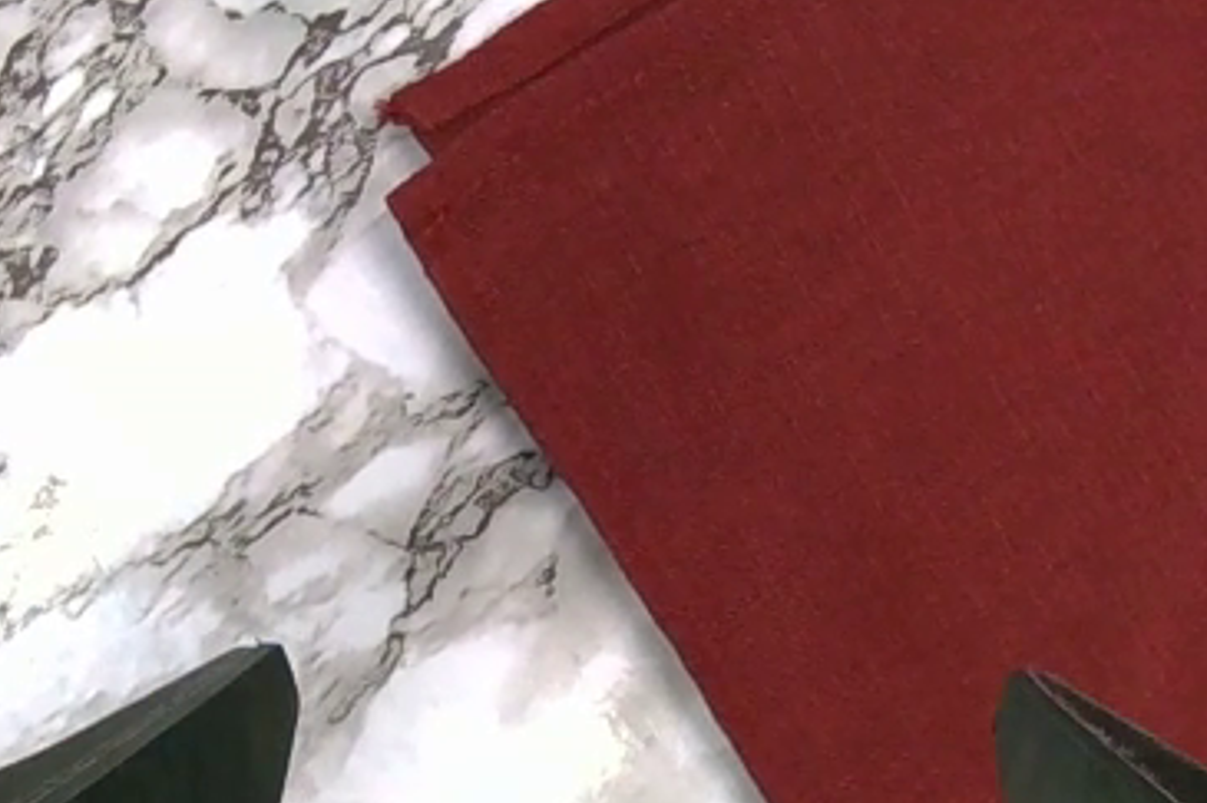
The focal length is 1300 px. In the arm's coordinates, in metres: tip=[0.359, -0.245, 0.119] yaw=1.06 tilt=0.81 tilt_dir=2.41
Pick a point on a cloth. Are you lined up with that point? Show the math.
Cloth: pixel (1122, 236)
Going straight down, the gripper lands at: (531, 594)
Offset right in the image ≈ 0.119 m
Offset up in the image ≈ 0.069 m
Image right, in the arm's axes = (cos(yaw), sin(yaw)) = (cos(1.06), sin(1.06)) = (0.489, 0.872)
Image up, in the arm's axes = (-sin(yaw), cos(yaw)) = (-0.872, 0.489)
Move = offset right × image right + offset up × image up = 0.119 × (0.489, 0.872) + 0.069 × (-0.872, 0.489) = (-0.002, 0.138) m
Goal = tip + move = (0.359, -0.245) + (-0.002, 0.138) = (0.357, -0.107) m
Distance to move = √((-0.002)² + 0.138²) = 0.138 m
Lined up (within 0.02 m)? 0.138 ≥ 0.02, so no
